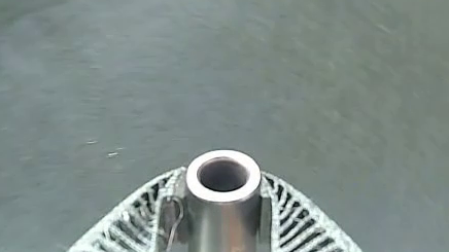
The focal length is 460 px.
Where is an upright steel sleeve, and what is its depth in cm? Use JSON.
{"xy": [222, 221], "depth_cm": 12.1}
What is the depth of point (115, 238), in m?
0.10
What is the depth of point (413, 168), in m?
0.31
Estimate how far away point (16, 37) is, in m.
0.27
